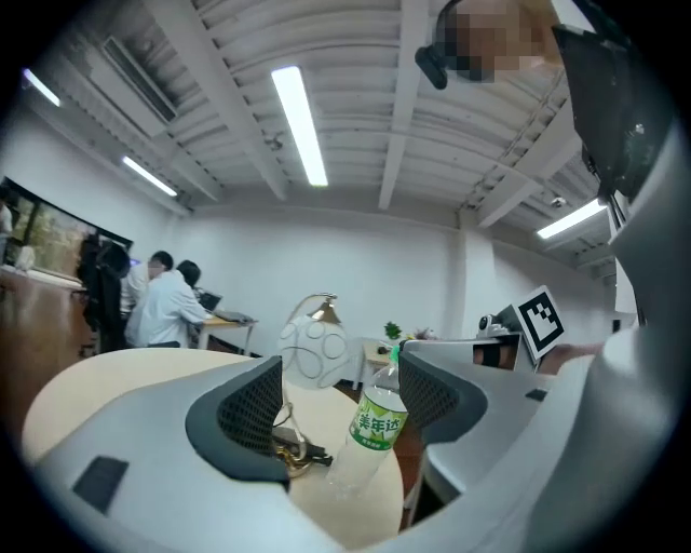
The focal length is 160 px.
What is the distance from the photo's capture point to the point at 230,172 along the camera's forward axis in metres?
2.34

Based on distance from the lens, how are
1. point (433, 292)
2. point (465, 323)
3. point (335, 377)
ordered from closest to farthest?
point (335, 377) → point (465, 323) → point (433, 292)

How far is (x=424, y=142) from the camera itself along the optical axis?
1425 mm

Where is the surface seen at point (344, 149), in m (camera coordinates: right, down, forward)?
(0.045, -1.585, 1.773)

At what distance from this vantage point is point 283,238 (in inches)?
100.95

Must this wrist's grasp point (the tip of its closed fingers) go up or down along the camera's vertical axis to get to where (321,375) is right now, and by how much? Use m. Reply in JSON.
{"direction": "down", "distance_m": 0.095}

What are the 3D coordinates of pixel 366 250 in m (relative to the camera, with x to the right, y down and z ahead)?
(0.378, -0.368, 2.425)

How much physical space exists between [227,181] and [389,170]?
3.06 meters

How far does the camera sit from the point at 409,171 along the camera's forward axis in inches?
75.27

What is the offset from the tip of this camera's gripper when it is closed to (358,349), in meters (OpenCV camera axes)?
(0.239, 1.009, 2.067)

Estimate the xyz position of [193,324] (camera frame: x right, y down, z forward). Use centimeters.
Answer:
(-110.6, 37.7, 94.6)

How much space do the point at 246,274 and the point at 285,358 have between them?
8.923ft

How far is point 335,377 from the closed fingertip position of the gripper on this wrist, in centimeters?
15.7

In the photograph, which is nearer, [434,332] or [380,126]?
[380,126]

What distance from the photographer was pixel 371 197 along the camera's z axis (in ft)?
8.12

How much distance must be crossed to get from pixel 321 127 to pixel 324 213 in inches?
50.94

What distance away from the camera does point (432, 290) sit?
88.76 inches

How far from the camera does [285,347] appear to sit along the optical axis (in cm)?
23.3

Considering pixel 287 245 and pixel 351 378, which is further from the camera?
pixel 287 245

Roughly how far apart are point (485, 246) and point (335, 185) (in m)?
2.62

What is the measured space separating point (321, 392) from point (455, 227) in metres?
2.91

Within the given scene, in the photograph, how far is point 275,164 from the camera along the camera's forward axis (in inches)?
81.44

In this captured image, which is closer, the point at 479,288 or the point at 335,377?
the point at 335,377

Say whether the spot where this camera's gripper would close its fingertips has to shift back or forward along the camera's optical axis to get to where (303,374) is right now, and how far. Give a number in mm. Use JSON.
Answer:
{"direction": "forward", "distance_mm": 105}

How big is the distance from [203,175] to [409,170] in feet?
11.67

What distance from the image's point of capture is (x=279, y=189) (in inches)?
92.27

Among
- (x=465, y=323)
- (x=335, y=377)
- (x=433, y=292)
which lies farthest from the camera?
(x=433, y=292)
